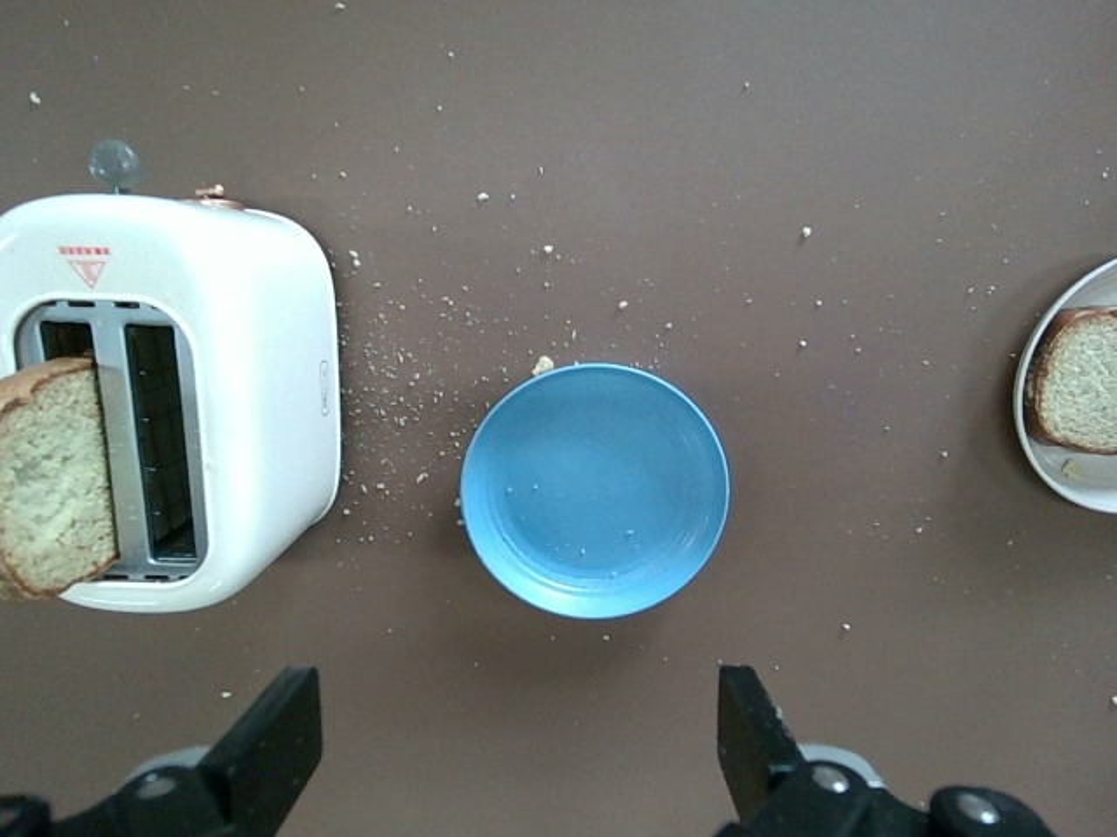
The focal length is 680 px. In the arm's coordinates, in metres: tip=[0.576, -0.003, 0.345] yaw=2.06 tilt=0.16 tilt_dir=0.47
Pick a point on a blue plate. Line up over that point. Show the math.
Blue plate: pixel (596, 478)
Spot straight below the gripper: (550, 397)
Offset right in the image ≈ 0.033 m
Offset up in the image ≈ -0.066 m
Image right, in the arm's axes = (cos(yaw), sin(yaw)) = (cos(2.06), sin(2.06)) = (-0.470, 0.883)
Image up, in the arm's axes = (-sin(yaw), cos(yaw)) = (-0.883, -0.470)
Move = offset right × image right + offset up × image up = 0.033 × (-0.470, 0.883) + (-0.066) × (-0.883, -0.470) = (0.043, 0.060) m
Target = tip + move = (0.576, -0.003) + (0.043, 0.060) = (0.619, 0.057) m
Length of the move = √(0.043² + 0.060²) = 0.074 m
Lined up already (within 0.02 m)? 0.074 ≥ 0.02, so no
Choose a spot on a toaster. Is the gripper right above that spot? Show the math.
Toaster: pixel (199, 300)
Spot straight below the gripper: (550, 397)
Offset right in the image ≈ -0.167 m
Offset up in the image ≈ 0.082 m
Image right, in the arm's axes = (cos(yaw), sin(yaw)) = (cos(2.06), sin(2.06)) = (-0.470, 0.883)
Image up, in the arm's axes = (-sin(yaw), cos(yaw)) = (-0.883, -0.470)
Move = offset right × image right + offset up × image up = -0.167 × (-0.470, 0.883) + 0.082 × (-0.883, -0.470) = (0.006, -0.186) m
Target = tip + move = (0.576, -0.003) + (0.006, -0.186) = (0.582, -0.189) m
Length of the move = √(0.006² + (-0.186)²) = 0.186 m
Lined up (within 0.02 m)? 0.186 ≥ 0.02, so no
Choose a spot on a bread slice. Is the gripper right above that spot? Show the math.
Bread slice: pixel (56, 497)
Spot straight below the gripper: (550, 397)
Offset right in the image ≈ -0.235 m
Offset up in the image ≈ -0.009 m
Image right, in the arm's axes = (cos(yaw), sin(yaw)) = (cos(2.06), sin(2.06)) = (-0.470, 0.883)
Image up, in the arm's axes = (-sin(yaw), cos(yaw)) = (-0.883, -0.470)
Move = offset right × image right + offset up × image up = -0.235 × (-0.470, 0.883) + (-0.009) × (-0.883, -0.470) = (0.118, -0.203) m
Target = tip + move = (0.576, -0.003) + (0.118, -0.203) = (0.694, -0.206) m
Length of the move = √(0.118² + (-0.203)²) = 0.235 m
Lined up (within 0.02 m)? 0.235 ≥ 0.02, so no
